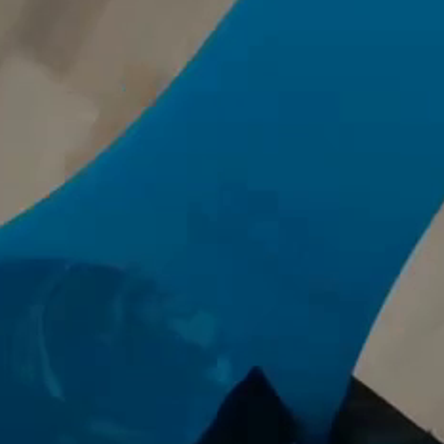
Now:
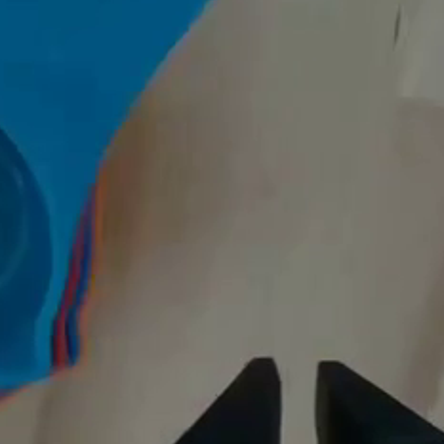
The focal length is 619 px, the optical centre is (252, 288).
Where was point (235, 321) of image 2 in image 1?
out of view
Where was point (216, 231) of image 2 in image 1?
out of view
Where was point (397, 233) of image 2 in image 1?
out of view
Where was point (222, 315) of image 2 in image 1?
out of view
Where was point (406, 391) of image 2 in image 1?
out of view
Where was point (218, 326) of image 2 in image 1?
out of view
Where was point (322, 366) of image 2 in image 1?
on the gripper
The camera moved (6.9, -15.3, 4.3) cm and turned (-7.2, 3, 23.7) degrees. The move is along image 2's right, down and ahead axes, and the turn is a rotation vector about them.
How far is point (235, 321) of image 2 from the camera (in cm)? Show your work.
In image 1: out of view, so can't triangulate
Estimated depth: about 20.1 cm
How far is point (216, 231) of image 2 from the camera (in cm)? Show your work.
In image 1: out of view, so can't triangulate
Estimated depth: about 19.1 cm
